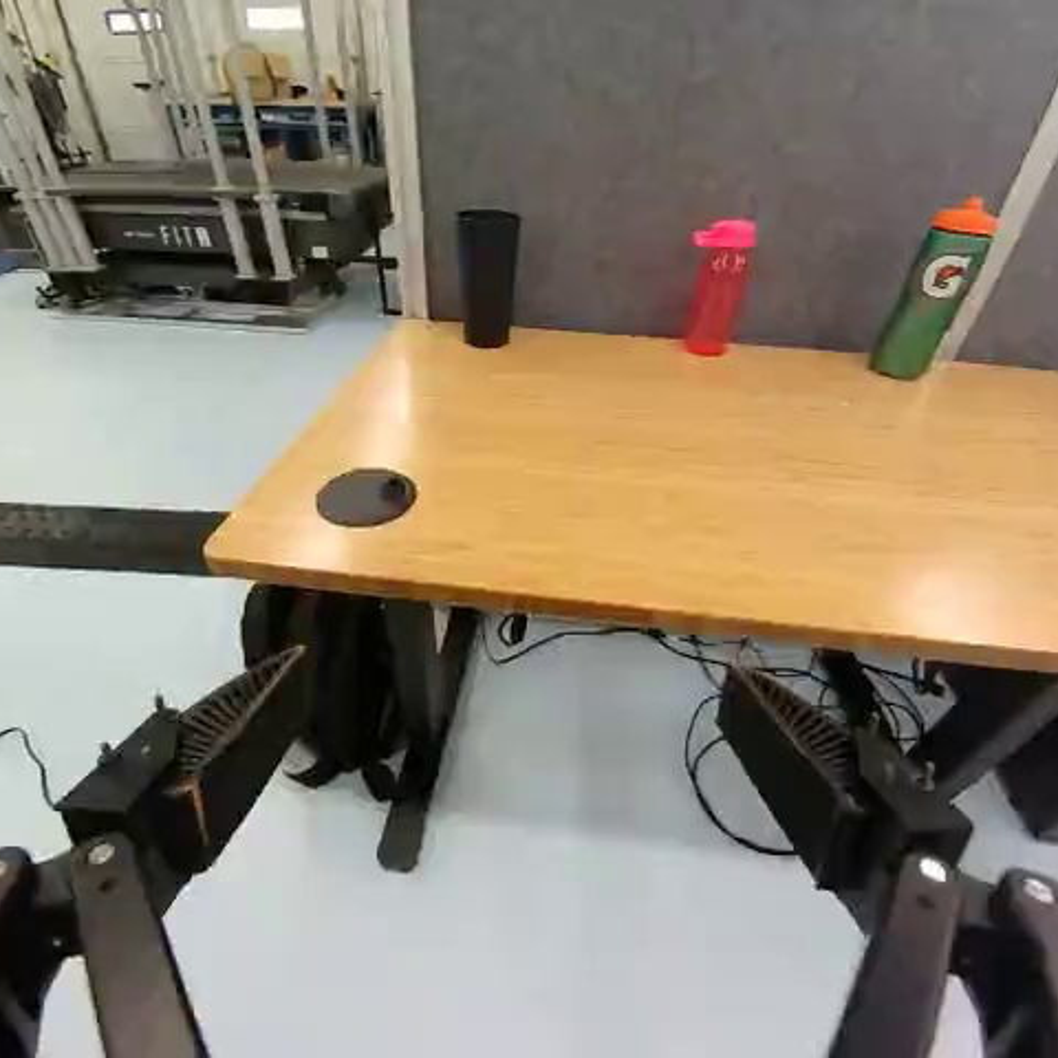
Operator: In the real world, how wide is the green bottle @ <931, 300>?
Robot: 0.072 m.
Operator: Can the hand, opened 0.1 m, get around the black cup?
Robot: Yep.
Operator: Quick one: the wooden table or the green bottle @ <931, 300>, which is farther out from the camera?
Robot: The green bottle.
Operator: For the log: distance between the red bottle @ <721, 287> and the wooden table?
Robot: 0.352 m.
